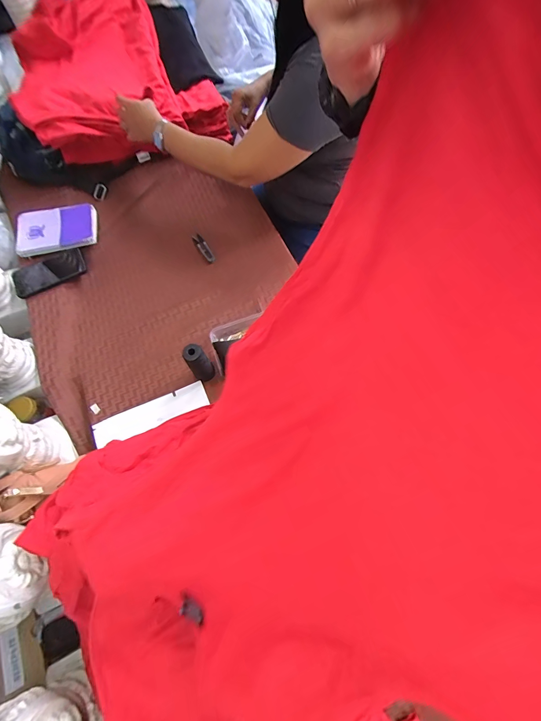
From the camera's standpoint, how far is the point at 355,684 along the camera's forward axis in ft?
1.24

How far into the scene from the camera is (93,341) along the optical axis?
750mm

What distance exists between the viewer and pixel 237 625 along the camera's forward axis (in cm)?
41.4

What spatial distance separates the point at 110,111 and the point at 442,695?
1.19m

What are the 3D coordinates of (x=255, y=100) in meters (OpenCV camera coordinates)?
(-0.038, -0.655, 0.839)

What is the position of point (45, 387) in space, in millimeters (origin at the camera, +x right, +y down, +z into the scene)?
(-464, 55, 687)

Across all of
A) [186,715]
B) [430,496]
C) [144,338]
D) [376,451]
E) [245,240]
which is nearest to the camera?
[430,496]

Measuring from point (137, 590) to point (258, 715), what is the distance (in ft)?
0.66

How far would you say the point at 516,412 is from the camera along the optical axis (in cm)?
28.0

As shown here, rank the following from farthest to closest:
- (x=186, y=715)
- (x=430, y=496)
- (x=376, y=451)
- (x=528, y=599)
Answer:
(x=186, y=715) → (x=376, y=451) → (x=430, y=496) → (x=528, y=599)

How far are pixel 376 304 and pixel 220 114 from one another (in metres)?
0.87

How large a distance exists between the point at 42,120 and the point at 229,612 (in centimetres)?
105.0

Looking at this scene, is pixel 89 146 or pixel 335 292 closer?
pixel 335 292

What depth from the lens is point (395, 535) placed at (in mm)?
346

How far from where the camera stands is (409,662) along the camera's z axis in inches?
13.53

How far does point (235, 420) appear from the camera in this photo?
0.41m

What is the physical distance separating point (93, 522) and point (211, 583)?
6.53 inches

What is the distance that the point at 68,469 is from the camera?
1.891 feet

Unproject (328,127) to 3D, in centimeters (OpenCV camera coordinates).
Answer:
(11.1, -44.6, 63.9)

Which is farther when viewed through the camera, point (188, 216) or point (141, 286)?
point (188, 216)

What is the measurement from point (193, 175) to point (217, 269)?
30.9cm

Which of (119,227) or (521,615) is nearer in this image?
(521,615)

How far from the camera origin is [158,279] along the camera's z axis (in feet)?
2.60
